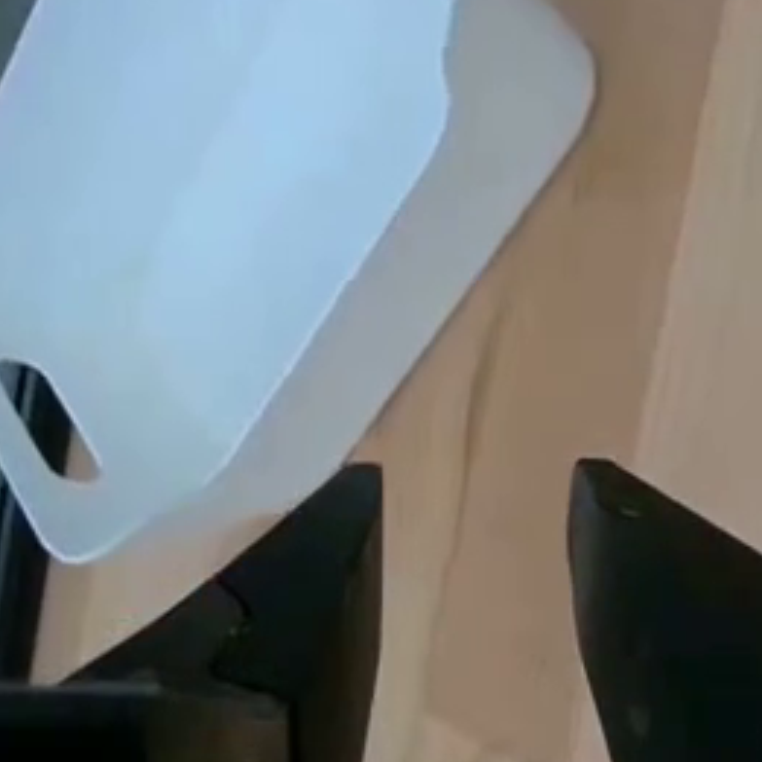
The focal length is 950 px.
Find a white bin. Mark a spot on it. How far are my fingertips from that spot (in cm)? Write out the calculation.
Where the fingertips would meet: pixel (479, 515), depth ≈ 11.0 cm
White bin: pixel (281, 124), depth ≈ 32.9 cm
Ahead = object depth - fingertip depth = 32.9 - 11.0 = 21.9 cm
Right of the fingertips ≈ -4.8 cm
Down from the fingertips ≈ -9.8 cm
Total distance = sqrt(ahead^2 + right^2 + down^2) = sqrt(21.9^2 + (-4.8)^2 + (-9.8)^2) = 24.5 cm
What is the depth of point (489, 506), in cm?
26.7
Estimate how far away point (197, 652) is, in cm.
6.3
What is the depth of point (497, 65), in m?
0.216
